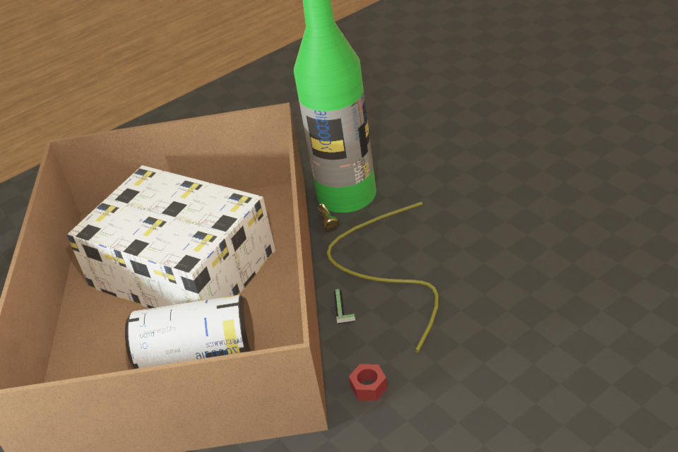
Work out how far the hex key at pixel <340, 309> is from the camera's viewpoint.
About 94.4 cm

what is the distance from camera to point <54, 3> minus the distance to point <258, 158>
About 242.9 cm

What's the spatial distance between the box at pixel <172, 240> and point <107, 200>?
About 12.3 cm

how far the hex key at pixel <340, 309> from the can at pixel <188, 332>
About 16.9 cm

So how far away from us is the box at pixel <172, 240> in this picture?
About 94.3 cm

